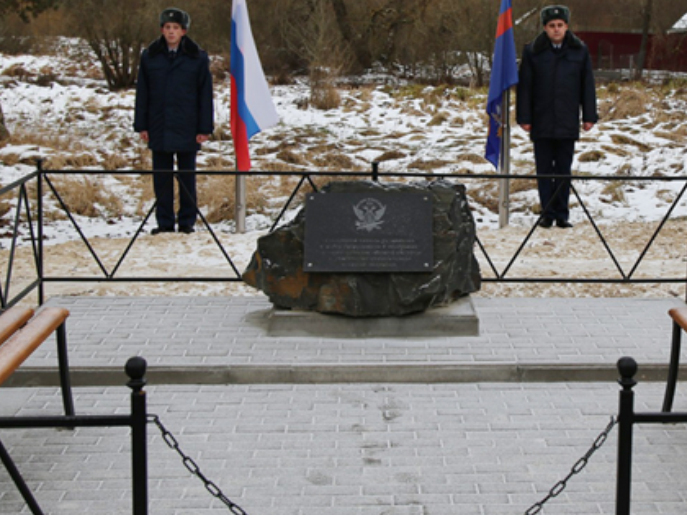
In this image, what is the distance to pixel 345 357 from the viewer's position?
6.14 meters

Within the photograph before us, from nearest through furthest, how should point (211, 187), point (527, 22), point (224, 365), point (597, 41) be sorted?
1. point (224, 365)
2. point (211, 187)
3. point (527, 22)
4. point (597, 41)

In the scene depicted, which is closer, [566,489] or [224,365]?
[566,489]

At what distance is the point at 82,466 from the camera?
481 cm

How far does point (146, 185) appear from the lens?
1335cm

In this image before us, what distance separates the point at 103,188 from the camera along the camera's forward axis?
1290cm

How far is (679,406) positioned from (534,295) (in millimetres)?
2356

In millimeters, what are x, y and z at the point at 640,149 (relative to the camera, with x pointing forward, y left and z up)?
(15632, -4395, 1598)

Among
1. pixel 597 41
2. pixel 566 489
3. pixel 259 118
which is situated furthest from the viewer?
pixel 597 41

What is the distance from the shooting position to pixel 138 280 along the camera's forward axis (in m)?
7.69

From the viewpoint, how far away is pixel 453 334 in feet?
21.5

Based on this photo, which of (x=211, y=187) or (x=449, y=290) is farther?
(x=211, y=187)

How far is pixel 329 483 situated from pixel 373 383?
4.50 feet

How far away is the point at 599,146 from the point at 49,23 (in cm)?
1455

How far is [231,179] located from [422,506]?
890 cm

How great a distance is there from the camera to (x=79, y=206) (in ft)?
40.2

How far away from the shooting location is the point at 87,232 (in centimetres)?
1146

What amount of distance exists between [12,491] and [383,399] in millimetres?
1979

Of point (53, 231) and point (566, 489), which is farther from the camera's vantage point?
point (53, 231)

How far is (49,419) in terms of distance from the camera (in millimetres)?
2863

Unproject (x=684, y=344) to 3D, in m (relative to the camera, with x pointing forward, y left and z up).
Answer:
(6.39, -2.05, -0.52)

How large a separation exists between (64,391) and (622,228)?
281 inches

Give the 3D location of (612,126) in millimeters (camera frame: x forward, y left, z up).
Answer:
(17213, -4387, 2133)
